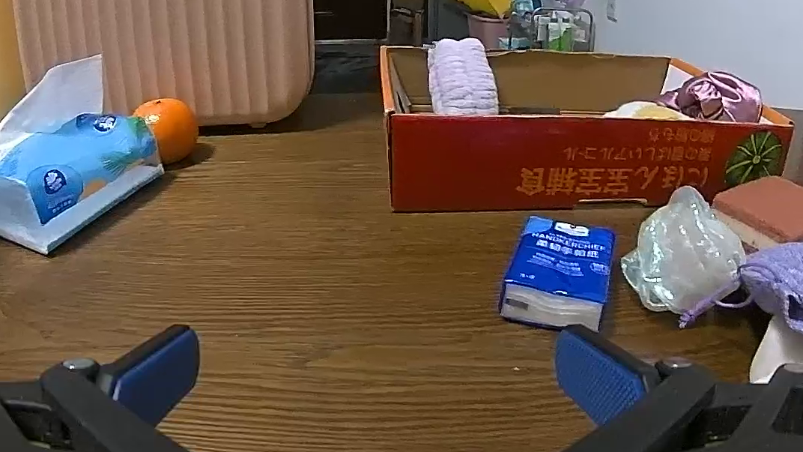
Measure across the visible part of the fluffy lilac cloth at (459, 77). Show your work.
Physical span ≈ 6.0 cm
Endpoints: (428, 79), (493, 76)
Apparent span = √((493 − 428)² + (79 − 76)²) = 65 px
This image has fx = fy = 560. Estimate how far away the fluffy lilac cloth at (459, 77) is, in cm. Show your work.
Distance from the camera = focal length × physical span / apparent span = 560 × 6.0 / 65 = 51.7 cm
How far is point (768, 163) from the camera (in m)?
0.36
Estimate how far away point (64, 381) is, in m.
0.08
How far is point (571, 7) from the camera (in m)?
2.18
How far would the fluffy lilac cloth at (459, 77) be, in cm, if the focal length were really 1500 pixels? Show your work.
Distance from the camera = focal length × physical span / apparent span = 1500 × 6.0 / 65 = 138.5 cm
